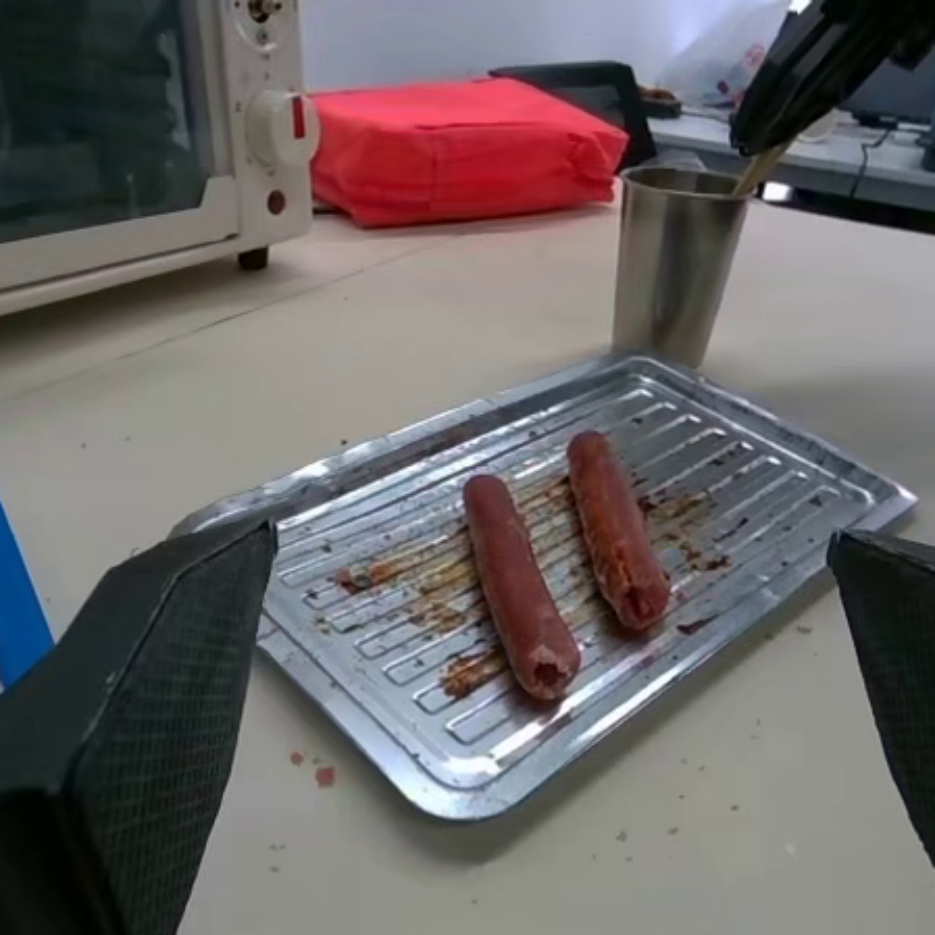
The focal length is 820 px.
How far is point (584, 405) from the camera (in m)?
0.363
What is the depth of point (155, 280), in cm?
47.9
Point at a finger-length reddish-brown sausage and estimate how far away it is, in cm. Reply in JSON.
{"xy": [542, 650], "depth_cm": 21.4}
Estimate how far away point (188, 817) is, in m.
0.074
